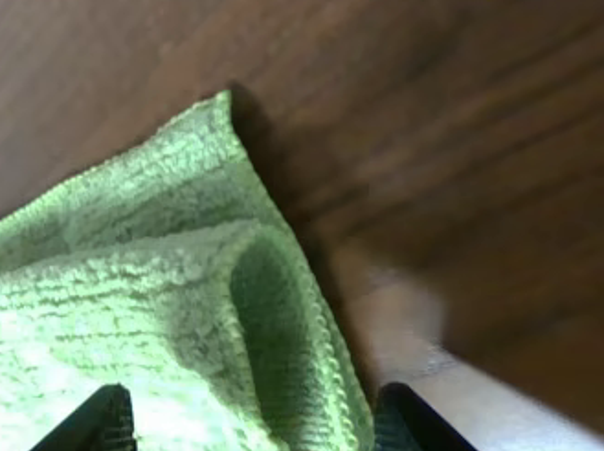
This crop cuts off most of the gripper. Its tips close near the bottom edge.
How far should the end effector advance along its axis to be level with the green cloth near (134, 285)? Approximately 3.5 centimetres.
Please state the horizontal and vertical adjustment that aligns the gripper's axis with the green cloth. Needs 2.3 centimetres to the left and 0.6 centimetres up to point at the green cloth.
